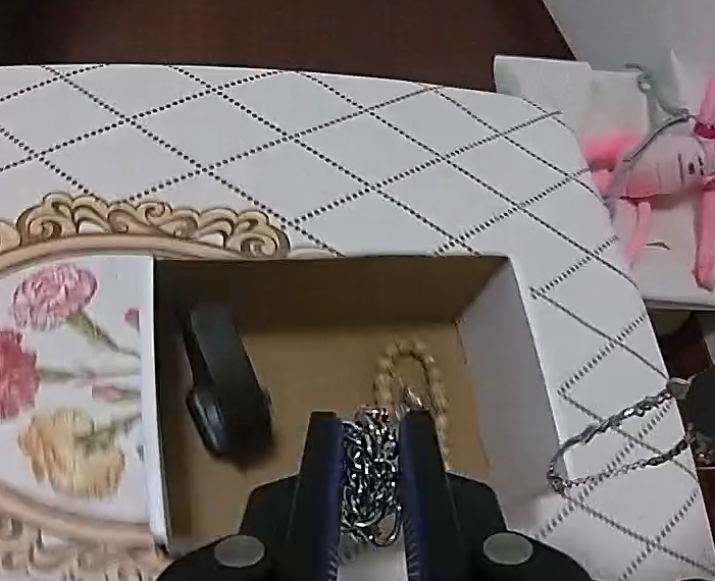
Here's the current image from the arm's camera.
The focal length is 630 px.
### For the white box seen at x=510, y=333 and the white tabletop seen at x=179, y=143, which is farther from the camera?
a. the white tabletop b. the white box
a.

### Tell me which of the pink plush toy seen at x=686, y=164 and point x=209, y=115 is more distant from the lens.
a. point x=209, y=115 b. the pink plush toy seen at x=686, y=164
b.

### Find the depth of point x=646, y=332.
a. 110.1 cm b. 24.3 cm c. 40.3 cm d. 66.6 cm
c.

### Find the real distance, not the image one, between the pink plush toy seen at x=686, y=164 and point x=646, y=332.
a. 23.2 cm b. 51.1 cm c. 10.6 cm d. 4.8 cm
b.

### Guess how far point x=368, y=62 is from the lens.
a. 113.1 cm b. 55.2 cm
a.

### Distance, the white box seen at x=510, y=333 to the white tabletop seen at x=179, y=143?
a. 22.9 cm b. 168.0 cm c. 44.4 cm d. 86.4 cm
a.

### Point x=314, y=244 nearer to the lens than point x=504, y=368?
a. No b. Yes
a.

### Along the viewing direction, how far away is point x=501, y=322?
a. 99.5 cm b. 46.3 cm c. 31.6 cm d. 67.9 cm
c.

